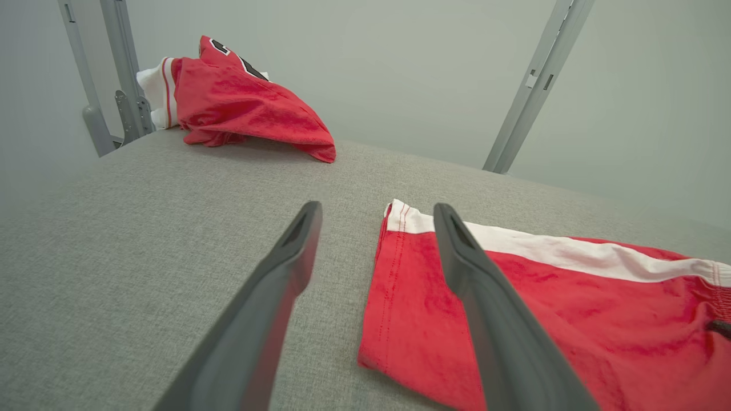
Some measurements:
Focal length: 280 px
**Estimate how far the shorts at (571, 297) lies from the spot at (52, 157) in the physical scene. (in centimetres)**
Estimated: 91.4 centimeters.

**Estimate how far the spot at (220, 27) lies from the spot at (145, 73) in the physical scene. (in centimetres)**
Estimated: 38.7 centimeters.

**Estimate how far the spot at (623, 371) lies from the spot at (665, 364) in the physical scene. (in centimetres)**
Estimated: 5.3 centimeters.

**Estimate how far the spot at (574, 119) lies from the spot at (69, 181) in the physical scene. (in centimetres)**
Estimated: 90.7 centimeters.

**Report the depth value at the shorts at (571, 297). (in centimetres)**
It's roughly 22.1 centimeters from the lens.

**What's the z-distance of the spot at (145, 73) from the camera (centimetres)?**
That's 34.1 centimeters.

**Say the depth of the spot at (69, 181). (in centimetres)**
27.0 centimeters or so.

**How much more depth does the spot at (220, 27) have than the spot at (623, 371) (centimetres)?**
Just about 47.1 centimeters.

